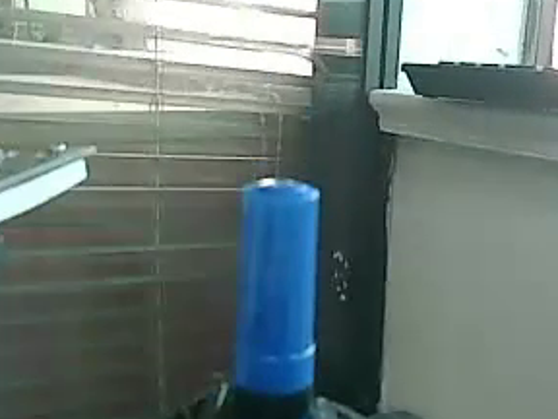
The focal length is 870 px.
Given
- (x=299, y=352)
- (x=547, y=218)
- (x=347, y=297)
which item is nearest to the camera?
(x=299, y=352)

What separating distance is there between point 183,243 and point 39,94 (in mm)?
154

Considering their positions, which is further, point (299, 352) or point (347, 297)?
point (347, 297)

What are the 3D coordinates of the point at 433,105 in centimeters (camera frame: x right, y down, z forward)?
(11.7, -7.9, 66.2)

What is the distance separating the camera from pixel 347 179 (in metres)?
0.747

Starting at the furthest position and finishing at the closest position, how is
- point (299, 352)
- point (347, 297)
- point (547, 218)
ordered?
point (347, 297)
point (547, 218)
point (299, 352)

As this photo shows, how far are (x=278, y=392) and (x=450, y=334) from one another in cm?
58.1

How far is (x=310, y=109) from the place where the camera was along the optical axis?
2.388ft

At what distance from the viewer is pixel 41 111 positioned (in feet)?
2.053

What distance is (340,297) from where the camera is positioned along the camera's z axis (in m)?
0.757

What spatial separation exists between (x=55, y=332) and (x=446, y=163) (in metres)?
0.321

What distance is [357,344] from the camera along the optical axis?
30.33 inches

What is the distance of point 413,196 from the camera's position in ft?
2.350

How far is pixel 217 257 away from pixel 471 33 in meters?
0.296

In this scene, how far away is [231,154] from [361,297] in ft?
0.581

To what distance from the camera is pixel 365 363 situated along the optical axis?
30.50 inches

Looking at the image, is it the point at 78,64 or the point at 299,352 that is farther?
the point at 78,64

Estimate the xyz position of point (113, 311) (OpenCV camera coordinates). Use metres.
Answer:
(-0.126, 0.078, 0.668)

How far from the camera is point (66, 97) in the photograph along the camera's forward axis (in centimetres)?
63.3

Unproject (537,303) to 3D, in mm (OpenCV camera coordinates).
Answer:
(180, 66, 599)

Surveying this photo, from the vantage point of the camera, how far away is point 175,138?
2.214 feet

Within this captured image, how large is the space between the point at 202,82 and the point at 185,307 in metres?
0.177

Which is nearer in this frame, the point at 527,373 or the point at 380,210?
the point at 527,373
